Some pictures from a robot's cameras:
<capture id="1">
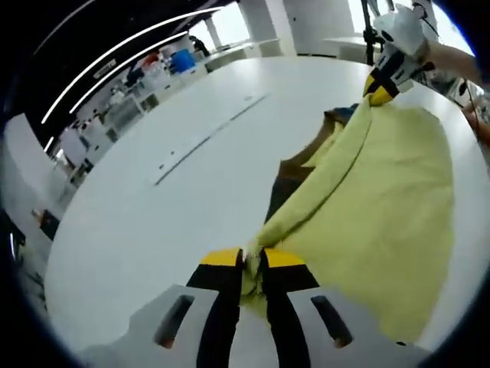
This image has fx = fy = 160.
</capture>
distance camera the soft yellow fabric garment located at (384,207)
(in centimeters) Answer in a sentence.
The depth is 10.7 cm.
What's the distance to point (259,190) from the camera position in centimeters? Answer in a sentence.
Point (259,190) sits about 16.5 cm away.
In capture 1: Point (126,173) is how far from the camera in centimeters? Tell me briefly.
29.5 cm.
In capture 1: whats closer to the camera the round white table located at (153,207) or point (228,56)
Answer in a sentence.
The round white table located at (153,207) is nearer.
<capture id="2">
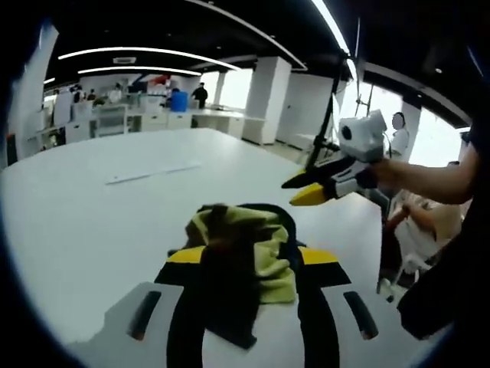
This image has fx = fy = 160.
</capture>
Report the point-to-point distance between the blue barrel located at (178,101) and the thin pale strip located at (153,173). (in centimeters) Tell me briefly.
About 234.0 cm apart.
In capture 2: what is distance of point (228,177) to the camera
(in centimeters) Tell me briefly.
Maybe 46.9 cm.
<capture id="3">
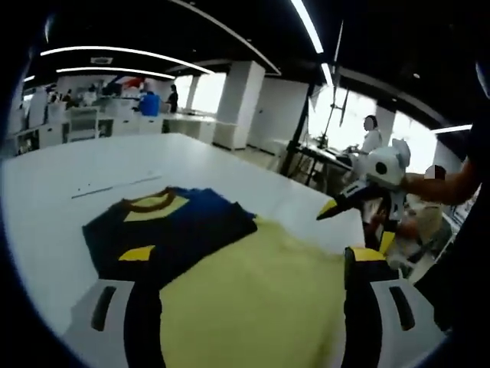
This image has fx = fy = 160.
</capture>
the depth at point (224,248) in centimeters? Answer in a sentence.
Point (224,248) sits about 25.0 cm away.
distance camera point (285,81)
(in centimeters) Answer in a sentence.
Its depth is about 439.7 cm.
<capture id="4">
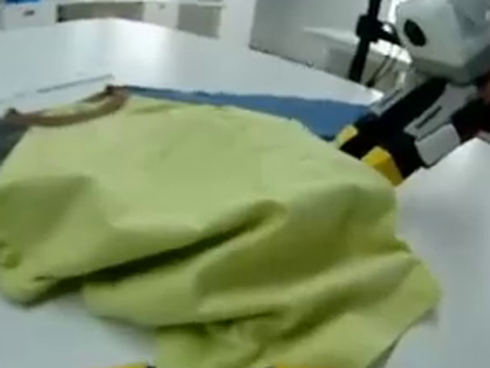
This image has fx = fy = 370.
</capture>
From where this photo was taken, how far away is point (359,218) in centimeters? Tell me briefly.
17.5 cm from the camera.
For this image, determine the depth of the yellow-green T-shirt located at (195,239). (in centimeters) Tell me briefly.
Looks like 14.1 cm.
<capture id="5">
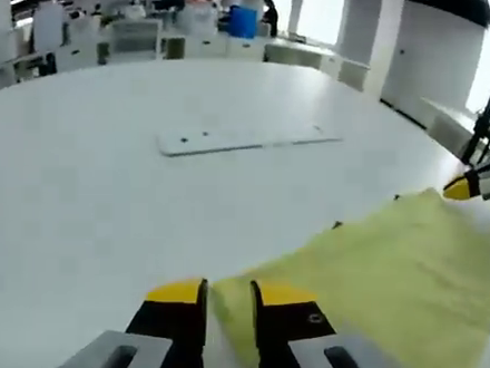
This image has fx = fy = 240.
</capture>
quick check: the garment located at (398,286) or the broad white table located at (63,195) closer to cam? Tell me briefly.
The garment, by the look of it.
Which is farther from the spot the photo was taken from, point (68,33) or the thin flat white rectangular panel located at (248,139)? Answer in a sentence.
Point (68,33) is further.
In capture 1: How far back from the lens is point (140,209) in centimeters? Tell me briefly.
20.3 cm.
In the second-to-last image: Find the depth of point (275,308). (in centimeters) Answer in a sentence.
It's about 14.2 cm away.
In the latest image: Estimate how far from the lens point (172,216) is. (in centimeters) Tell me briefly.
19.3 cm or so.
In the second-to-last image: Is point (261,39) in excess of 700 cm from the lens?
No.
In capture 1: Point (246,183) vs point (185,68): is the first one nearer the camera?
Yes.
